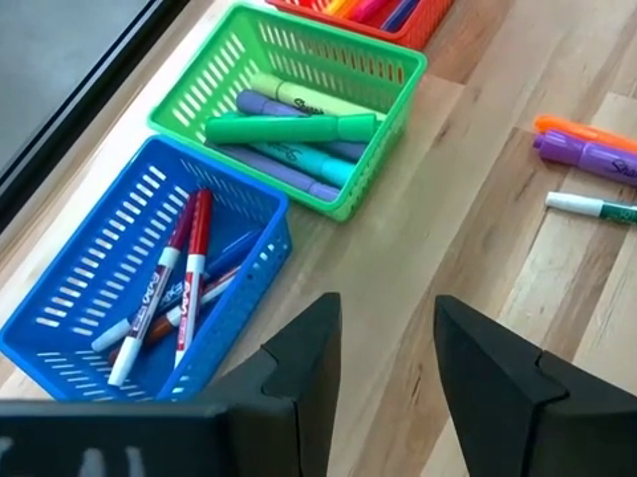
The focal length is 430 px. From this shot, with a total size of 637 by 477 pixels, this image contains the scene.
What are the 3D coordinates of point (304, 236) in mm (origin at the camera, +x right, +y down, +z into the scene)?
(-9, -1, 291)

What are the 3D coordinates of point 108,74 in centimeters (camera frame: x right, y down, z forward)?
(-18.1, -14.1, 38.7)

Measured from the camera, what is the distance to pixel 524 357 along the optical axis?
6.9 cm

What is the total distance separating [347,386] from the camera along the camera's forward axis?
9.79 inches

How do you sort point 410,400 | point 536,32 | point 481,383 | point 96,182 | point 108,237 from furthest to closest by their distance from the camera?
point 96,182, point 536,32, point 108,237, point 410,400, point 481,383

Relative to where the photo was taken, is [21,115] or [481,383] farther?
[21,115]

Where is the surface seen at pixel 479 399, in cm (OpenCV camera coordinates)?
(2.9, 2.9, 7.5)

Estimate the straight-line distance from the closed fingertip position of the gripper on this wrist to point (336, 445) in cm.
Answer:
16.2

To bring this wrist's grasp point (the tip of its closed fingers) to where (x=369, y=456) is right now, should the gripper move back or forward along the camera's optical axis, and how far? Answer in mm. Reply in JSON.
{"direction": "forward", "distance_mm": 124}

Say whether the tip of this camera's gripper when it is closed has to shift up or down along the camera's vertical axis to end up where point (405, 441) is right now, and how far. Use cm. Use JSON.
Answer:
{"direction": "down", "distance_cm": 9.1}

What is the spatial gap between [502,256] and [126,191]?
23.6 centimetres

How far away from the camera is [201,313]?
0.283 m

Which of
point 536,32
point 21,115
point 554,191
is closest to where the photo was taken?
point 554,191

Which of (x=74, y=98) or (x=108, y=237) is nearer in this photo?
(x=108, y=237)

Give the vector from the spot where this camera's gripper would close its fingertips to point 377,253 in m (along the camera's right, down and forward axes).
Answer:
(0.018, -0.010, 0.165)

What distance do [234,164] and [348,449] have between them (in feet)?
0.571

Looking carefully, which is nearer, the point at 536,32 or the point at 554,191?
the point at 554,191

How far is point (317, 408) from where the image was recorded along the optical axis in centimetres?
7.2

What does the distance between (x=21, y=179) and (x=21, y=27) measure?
183.8 cm

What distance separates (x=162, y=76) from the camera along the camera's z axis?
383 millimetres

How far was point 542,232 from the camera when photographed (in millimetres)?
250

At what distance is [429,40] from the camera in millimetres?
325

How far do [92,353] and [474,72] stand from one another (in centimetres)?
32.3

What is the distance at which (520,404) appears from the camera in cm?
6.1

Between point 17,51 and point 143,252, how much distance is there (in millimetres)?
1860

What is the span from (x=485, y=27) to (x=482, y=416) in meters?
0.324

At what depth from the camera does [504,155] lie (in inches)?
10.80
